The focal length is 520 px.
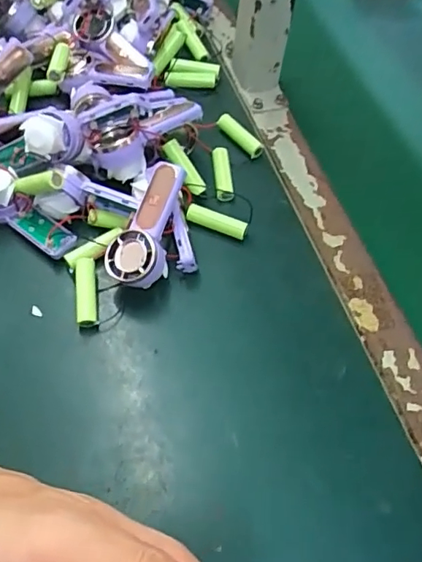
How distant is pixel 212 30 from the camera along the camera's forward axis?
582 millimetres

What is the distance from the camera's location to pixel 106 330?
1.255 ft

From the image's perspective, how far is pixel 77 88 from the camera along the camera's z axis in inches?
18.97

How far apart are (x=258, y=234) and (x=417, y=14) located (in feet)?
1.321

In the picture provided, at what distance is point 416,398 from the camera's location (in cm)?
36.2

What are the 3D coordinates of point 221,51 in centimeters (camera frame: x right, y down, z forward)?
(1.1, -24.4, 55.1)

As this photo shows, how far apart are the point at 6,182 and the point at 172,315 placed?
0.166 meters

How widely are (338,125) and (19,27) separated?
379mm

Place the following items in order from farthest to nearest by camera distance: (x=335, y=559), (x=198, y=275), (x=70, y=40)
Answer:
(x=70, y=40) > (x=198, y=275) > (x=335, y=559)

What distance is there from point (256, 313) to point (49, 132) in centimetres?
20.8

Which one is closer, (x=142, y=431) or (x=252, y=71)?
(x=142, y=431)

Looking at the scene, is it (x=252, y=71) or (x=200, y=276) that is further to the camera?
(x=252, y=71)

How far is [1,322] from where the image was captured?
383 mm

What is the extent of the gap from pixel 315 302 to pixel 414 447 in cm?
12.2

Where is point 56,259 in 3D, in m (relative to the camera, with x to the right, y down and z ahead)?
(-0.120, -0.017, 0.404)

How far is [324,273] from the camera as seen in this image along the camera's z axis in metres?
0.415

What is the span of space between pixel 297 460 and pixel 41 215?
0.268 meters

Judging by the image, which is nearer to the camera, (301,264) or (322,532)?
(322,532)

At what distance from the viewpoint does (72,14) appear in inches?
19.64

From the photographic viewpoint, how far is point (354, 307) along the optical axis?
0.400m

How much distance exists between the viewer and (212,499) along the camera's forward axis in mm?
325

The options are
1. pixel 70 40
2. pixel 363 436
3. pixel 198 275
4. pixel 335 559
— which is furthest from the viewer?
pixel 70 40

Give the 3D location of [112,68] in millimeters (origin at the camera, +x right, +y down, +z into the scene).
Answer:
(-94, -202, 493)
